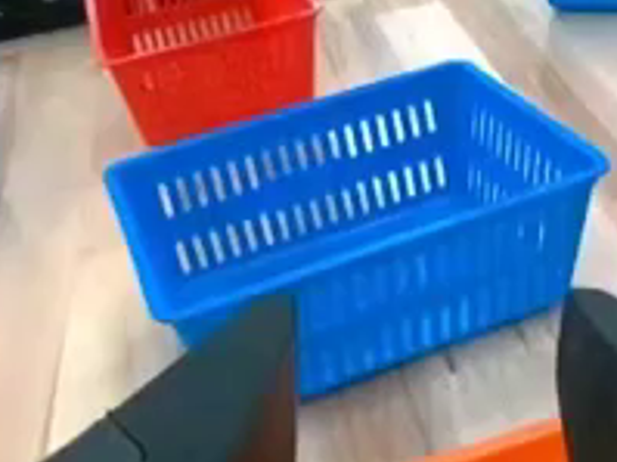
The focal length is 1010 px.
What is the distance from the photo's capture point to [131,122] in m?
0.54

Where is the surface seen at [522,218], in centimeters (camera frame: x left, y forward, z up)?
(-6.9, 32.6, 0.4)

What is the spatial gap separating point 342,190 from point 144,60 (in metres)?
0.14

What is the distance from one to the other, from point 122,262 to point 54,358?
0.06 metres

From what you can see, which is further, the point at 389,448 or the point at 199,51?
the point at 199,51

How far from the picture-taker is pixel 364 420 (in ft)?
1.08

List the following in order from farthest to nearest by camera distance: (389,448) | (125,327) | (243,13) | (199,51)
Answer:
(243,13), (199,51), (125,327), (389,448)

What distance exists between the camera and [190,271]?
1.352 ft

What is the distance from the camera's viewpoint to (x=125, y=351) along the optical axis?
0.38 m

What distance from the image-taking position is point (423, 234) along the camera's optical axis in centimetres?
31.6

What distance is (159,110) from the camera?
0.52 m

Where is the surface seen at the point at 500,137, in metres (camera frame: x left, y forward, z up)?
(-0.074, 0.387, 0.036)

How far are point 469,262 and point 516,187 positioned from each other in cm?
6.9

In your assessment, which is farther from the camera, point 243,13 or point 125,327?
point 243,13

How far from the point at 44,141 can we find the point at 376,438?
287 mm

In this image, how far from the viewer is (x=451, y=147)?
42.4 centimetres

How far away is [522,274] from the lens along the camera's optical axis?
0.34 m

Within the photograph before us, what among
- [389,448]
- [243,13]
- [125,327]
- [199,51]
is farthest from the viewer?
[243,13]

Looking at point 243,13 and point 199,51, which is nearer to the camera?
point 199,51

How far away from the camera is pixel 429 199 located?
0.43m

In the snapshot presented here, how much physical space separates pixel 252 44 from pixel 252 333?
0.42 meters

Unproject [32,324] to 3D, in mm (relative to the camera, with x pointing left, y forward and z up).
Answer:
(106, 397, -35)

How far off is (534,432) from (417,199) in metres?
0.23
